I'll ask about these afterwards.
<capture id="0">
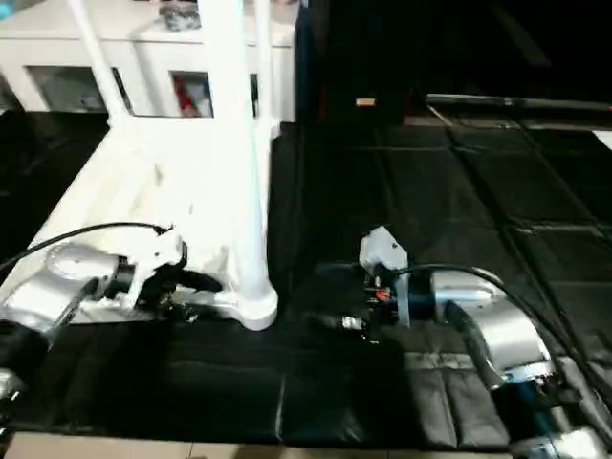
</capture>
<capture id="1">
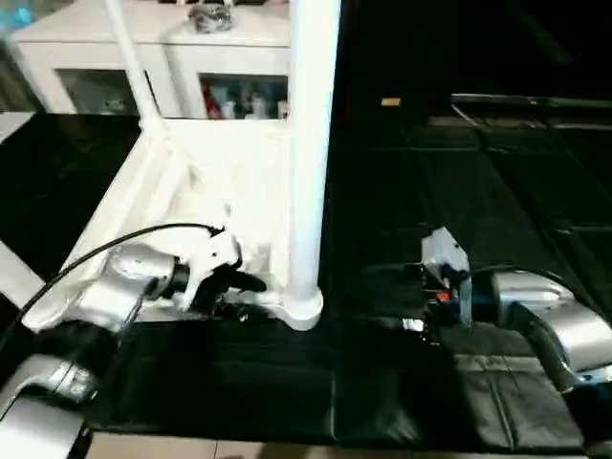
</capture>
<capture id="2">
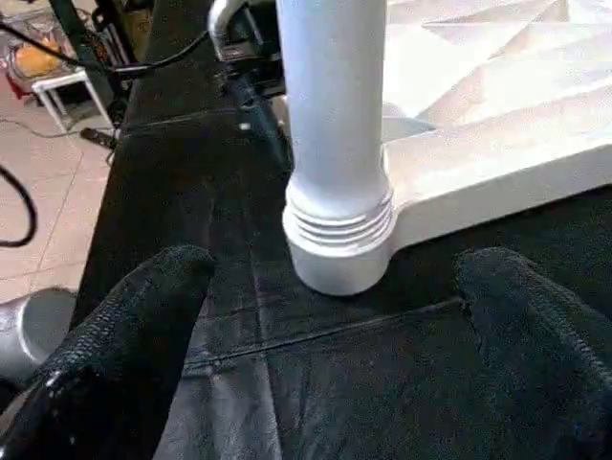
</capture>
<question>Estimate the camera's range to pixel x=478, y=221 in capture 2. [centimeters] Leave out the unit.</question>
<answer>26.4</answer>
